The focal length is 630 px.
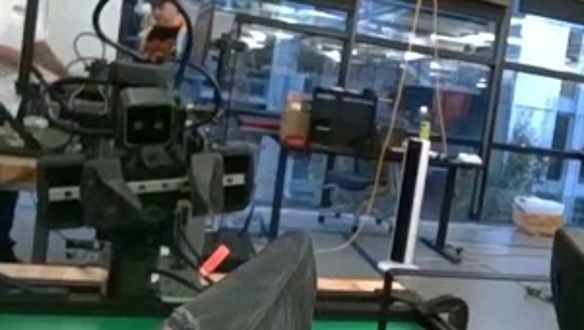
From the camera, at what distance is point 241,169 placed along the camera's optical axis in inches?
24.69

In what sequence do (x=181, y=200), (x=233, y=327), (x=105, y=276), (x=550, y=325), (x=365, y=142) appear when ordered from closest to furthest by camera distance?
(x=233, y=327) < (x=181, y=200) < (x=105, y=276) < (x=550, y=325) < (x=365, y=142)

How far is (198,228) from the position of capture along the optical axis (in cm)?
74.2

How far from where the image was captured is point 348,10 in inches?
185.09

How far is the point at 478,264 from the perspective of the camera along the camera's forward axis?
3.659 metres

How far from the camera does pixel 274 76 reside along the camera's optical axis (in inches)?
184.68

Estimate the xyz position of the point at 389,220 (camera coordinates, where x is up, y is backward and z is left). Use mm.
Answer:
(-340, -3887, -605)

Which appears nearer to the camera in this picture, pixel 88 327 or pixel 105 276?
pixel 88 327

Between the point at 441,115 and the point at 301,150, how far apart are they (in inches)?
70.54

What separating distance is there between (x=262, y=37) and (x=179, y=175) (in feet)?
13.690

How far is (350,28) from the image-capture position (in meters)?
4.702

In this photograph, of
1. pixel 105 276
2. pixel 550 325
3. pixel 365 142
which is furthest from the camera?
pixel 365 142

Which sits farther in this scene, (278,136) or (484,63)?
(484,63)

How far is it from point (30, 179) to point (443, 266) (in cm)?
250.0

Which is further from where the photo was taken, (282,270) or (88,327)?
(88,327)

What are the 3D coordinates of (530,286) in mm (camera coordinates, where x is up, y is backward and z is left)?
(-671, -3360, -1316)

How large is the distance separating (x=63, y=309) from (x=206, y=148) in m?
0.257

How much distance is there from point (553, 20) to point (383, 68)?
4.642ft

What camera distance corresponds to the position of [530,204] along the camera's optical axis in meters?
4.358

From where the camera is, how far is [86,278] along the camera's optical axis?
0.776 meters

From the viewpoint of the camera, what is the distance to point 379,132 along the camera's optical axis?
347.3 centimetres

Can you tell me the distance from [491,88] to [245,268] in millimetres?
4886

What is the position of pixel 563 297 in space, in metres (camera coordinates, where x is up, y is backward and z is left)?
(-0.021, -0.097, -0.044)
